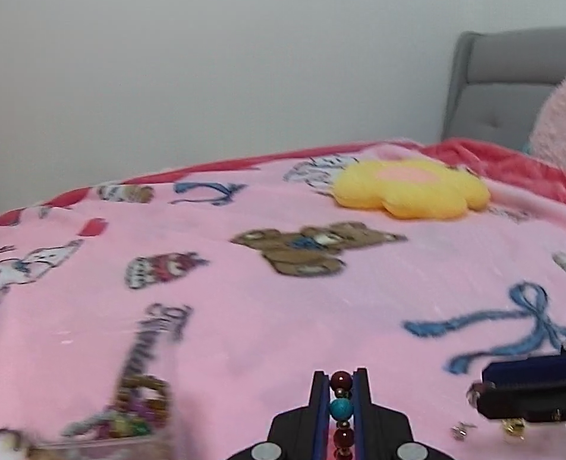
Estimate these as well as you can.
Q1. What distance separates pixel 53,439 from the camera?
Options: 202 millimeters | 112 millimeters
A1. 202 millimeters

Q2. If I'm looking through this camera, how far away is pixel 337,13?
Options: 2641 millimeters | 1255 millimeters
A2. 1255 millimeters

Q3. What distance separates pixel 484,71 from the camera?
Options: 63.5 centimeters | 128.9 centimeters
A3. 128.9 centimeters

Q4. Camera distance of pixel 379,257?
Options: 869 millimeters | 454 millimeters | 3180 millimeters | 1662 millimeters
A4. 454 millimeters

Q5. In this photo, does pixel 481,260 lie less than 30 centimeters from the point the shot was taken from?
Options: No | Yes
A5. No

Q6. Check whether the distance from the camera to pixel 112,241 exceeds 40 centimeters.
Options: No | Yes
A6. Yes

